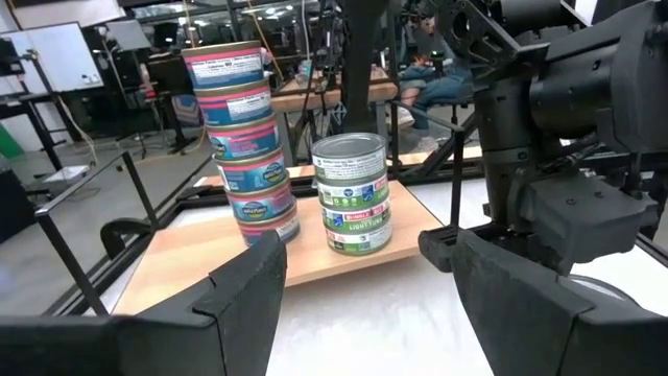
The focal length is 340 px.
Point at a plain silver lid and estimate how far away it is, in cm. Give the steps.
Position in the image: (349, 145)
Edge pixels: (312, 149), (385, 141)
Apparent size = √((385 − 312)² + (149 − 141)²) = 73 px
Actual size ≈ 8.1 cm
Depth = focal length × actual size ÷ apparent size = 340 × 8.1 ÷ 73 = 37.7 cm
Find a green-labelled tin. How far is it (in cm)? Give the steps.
Position in the image: (360, 220)
Edge pixels: (325, 223), (390, 214)
Apparent size = √((390 − 325)² + (223 − 214)²) = 66 px
Actual size ≈ 7.7 cm
Depth = focal length × actual size ÷ apparent size = 340 × 7.7 ÷ 66 = 39.7 cm
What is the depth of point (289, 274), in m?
0.389
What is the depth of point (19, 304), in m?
1.772
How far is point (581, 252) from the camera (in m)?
0.205
